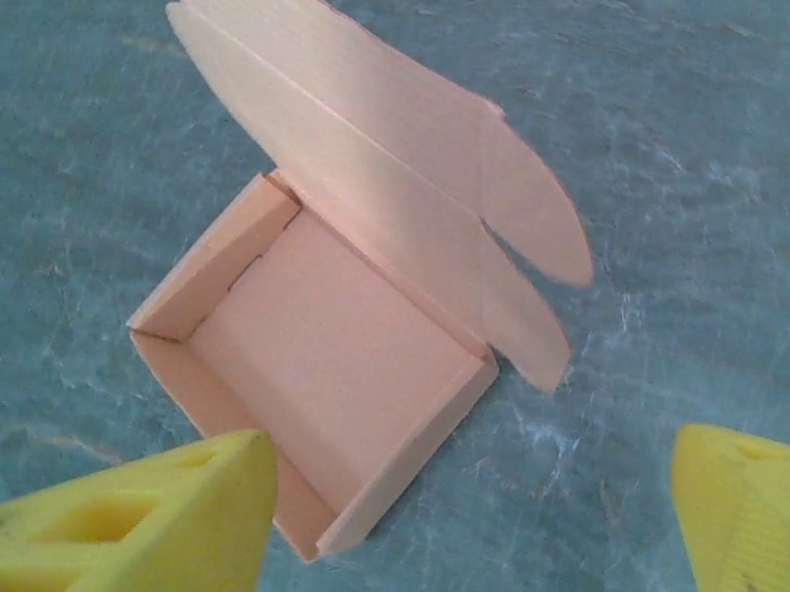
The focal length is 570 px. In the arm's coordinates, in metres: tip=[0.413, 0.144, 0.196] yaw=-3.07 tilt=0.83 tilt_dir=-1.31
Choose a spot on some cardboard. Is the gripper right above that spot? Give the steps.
Cardboard: pixel (336, 316)
Where the gripper would land: (546, 452)
Gap right in the picture ≈ -0.106 m
Gap up in the picture ≈ 0.067 m
Picture right, in the arm's axes = (cos(yaw), sin(yaw)) = (cos(-3.07), sin(-3.07)) = (-0.997, -0.072)
Picture up, in the arm's axes = (-sin(yaw), cos(yaw)) = (0.072, -0.997)
Move = gap right × picture right + gap up × picture up = -0.106 × (-0.997, -0.072) + 0.067 × (0.072, -0.997) = (0.111, -0.059) m
Goal = tip + move = (0.413, 0.144) + (0.111, -0.059) = (0.524, 0.085) m
Distance to move = √(0.111² + (-0.059)²) = 0.126 m
Lined up (within 0.02 m)? 0.126 ≥ 0.02, so no
